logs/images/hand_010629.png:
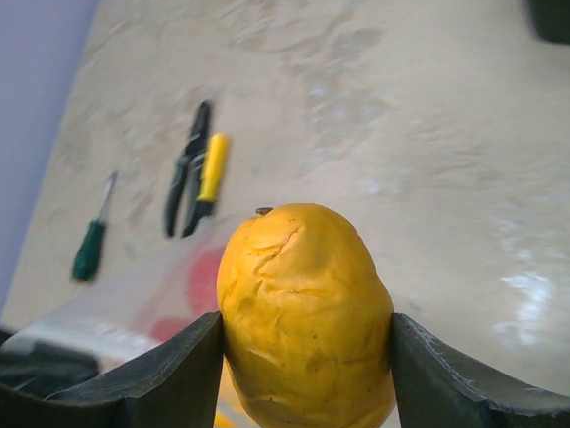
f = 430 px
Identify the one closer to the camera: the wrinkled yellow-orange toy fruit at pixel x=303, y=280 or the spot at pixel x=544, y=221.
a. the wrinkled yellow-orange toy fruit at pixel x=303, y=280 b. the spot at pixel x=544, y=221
a.
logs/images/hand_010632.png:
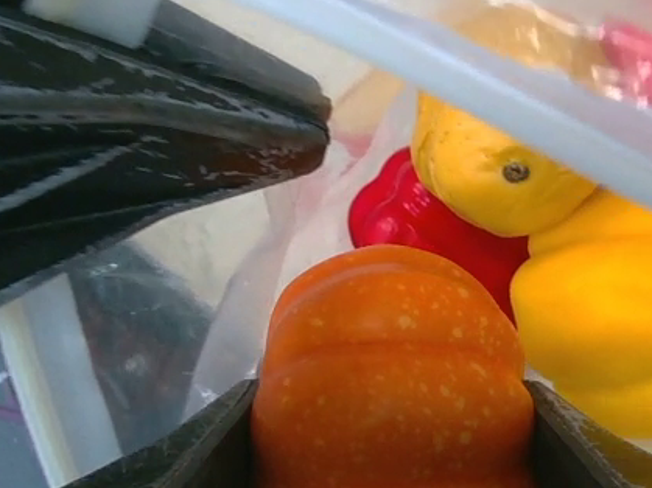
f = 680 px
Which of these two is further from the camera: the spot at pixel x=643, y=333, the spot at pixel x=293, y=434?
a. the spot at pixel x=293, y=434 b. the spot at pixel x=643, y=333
b.
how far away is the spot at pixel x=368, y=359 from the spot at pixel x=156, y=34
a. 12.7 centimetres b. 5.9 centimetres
b.
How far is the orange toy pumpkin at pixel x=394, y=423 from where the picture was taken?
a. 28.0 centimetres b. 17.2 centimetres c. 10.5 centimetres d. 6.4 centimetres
c.
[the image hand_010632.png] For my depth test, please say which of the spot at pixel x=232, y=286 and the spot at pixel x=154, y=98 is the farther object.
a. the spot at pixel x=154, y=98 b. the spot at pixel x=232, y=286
b.
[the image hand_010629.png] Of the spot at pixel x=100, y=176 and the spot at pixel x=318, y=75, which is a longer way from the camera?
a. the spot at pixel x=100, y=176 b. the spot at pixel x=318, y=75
a.
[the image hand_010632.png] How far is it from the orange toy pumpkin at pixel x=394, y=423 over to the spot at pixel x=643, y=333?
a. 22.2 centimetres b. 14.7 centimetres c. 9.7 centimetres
c.
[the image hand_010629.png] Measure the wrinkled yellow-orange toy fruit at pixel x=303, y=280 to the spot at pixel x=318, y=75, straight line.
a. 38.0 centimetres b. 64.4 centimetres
a.
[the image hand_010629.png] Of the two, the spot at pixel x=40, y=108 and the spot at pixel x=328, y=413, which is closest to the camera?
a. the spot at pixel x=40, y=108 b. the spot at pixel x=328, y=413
b.
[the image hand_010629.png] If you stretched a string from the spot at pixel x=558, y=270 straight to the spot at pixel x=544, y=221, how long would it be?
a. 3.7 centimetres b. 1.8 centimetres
a.
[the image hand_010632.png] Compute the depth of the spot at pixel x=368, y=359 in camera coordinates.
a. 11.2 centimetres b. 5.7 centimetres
a.
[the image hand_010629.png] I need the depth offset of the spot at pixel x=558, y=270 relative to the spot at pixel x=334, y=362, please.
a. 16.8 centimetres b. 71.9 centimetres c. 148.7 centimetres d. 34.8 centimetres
a.
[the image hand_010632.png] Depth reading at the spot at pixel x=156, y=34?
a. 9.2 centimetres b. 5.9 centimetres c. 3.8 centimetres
a.
